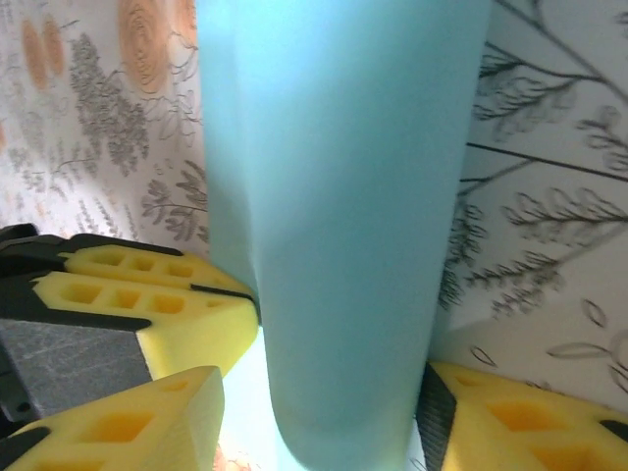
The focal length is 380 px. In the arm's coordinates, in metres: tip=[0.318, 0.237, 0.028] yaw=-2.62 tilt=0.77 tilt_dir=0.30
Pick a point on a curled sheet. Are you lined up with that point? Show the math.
Curled sheet: pixel (343, 196)
Spot straight below the gripper: (321, 381)
Error right in the image ~ 0.009 m
Error up in the image ~ 0.047 m
Image right, in the arm's axes = (cos(yaw), sin(yaw)) = (cos(-2.62), sin(-2.62)) = (-0.867, -0.498)
Image up, in the arm's axes = (-sin(yaw), cos(yaw)) = (0.498, -0.867)
Move = error right * image right + error up * image up = 0.009 * (-0.867, -0.498) + 0.047 * (0.498, -0.867) = (0.016, -0.045) m
Goal = tip + move = (0.318, 0.237) + (0.016, -0.045) = (0.334, 0.192) m
Length of the move = sqrt(0.016**2 + (-0.045)**2) = 0.048 m
Lined up (within 0.02 m)? 0.048 >= 0.02, so no
